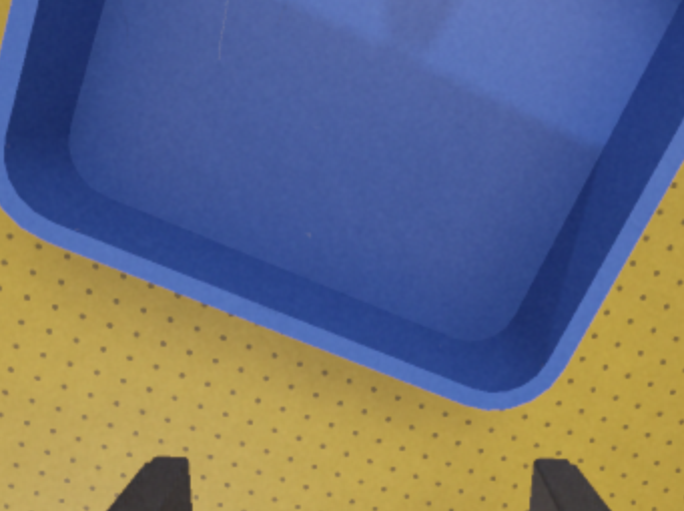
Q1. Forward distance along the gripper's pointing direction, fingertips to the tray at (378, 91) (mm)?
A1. 63 mm

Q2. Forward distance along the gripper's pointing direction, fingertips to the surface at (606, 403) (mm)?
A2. 73 mm

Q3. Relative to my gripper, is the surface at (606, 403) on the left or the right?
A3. right

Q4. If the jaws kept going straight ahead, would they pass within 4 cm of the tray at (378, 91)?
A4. no

